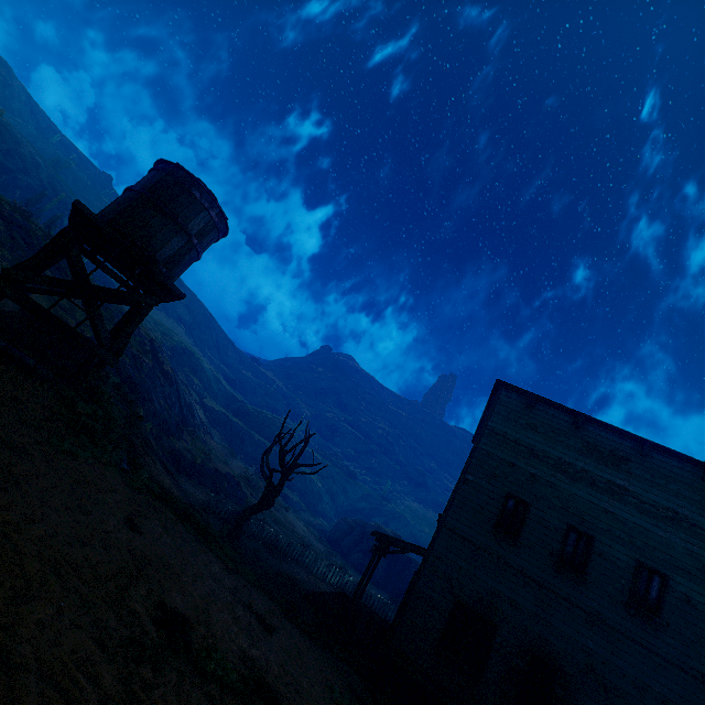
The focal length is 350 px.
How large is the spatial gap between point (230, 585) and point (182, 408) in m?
27.7

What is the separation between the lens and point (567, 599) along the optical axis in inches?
424

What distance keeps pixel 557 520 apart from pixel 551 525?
30 cm

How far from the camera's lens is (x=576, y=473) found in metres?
12.5

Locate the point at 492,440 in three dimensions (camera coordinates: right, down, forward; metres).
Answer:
(5.40, 3.37, 13.56)

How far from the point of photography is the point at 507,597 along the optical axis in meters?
11.0

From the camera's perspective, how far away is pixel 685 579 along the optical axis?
10578mm

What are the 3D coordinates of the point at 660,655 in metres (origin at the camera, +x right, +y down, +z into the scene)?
(8.58, 8.46, 9.83)

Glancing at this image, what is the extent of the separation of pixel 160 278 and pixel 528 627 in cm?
1450

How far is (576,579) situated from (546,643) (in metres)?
2.04

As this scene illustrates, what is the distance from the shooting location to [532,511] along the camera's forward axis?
12.1m

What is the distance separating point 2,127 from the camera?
4184cm

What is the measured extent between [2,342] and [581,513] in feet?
59.4

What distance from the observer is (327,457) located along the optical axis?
252ft

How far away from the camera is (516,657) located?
1027cm

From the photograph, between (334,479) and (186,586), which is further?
(334,479)

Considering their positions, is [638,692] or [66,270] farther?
[66,270]

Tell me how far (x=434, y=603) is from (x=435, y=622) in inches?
19.9

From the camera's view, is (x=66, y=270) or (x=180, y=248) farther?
(x=66, y=270)

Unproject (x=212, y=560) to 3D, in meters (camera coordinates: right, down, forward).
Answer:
(-3.23, 4.78, 8.11)

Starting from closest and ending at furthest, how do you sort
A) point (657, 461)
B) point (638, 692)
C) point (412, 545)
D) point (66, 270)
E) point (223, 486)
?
point (638, 692)
point (657, 461)
point (412, 545)
point (66, 270)
point (223, 486)

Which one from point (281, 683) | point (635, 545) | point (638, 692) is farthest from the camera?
point (635, 545)

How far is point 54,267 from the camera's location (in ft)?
67.3
